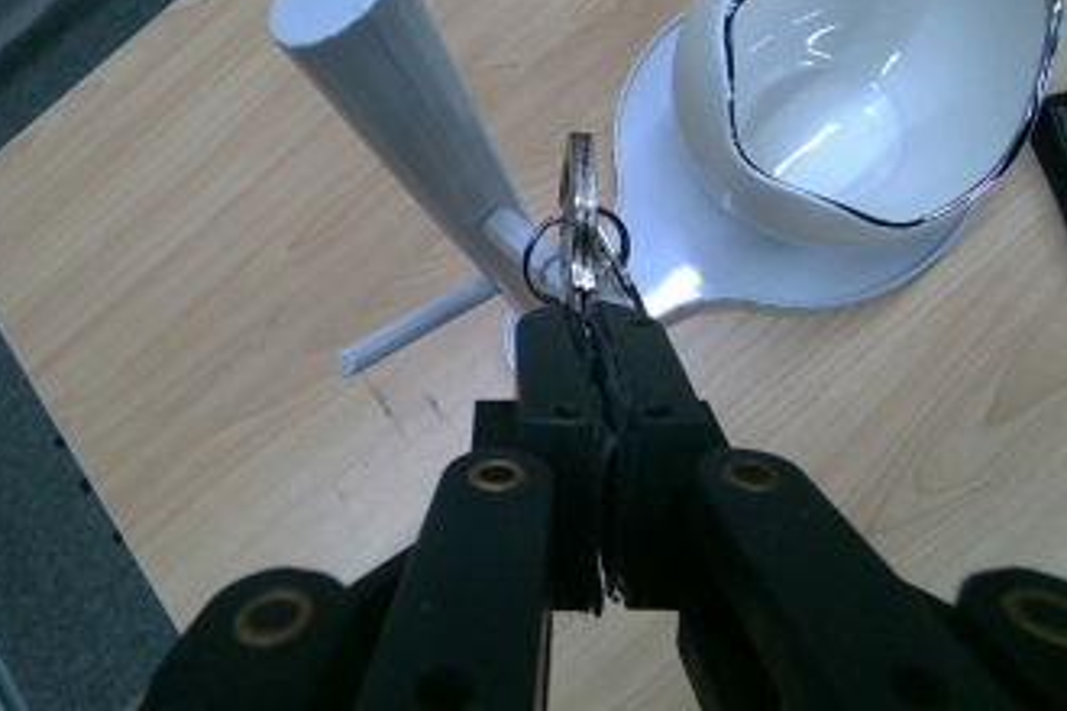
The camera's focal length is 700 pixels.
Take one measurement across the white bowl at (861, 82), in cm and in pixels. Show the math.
Actual size ≈ 13.4 cm
Opposite edges: (674, 90), (1042, 90)
Apparent size = 1042 - 674 = 368 px
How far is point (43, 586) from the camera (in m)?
1.02
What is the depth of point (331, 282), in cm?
36.6
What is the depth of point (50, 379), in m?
0.38
